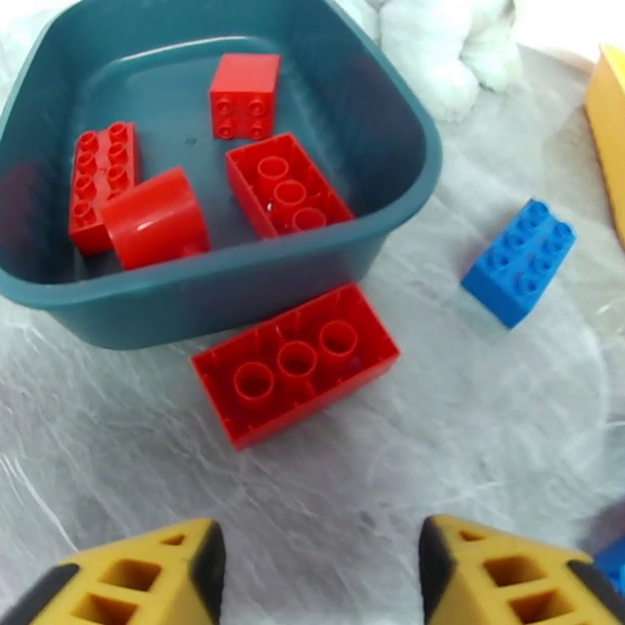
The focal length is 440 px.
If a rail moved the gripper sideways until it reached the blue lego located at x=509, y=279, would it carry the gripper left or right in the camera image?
right
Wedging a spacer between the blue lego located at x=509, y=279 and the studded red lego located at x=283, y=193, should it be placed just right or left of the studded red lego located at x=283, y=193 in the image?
right
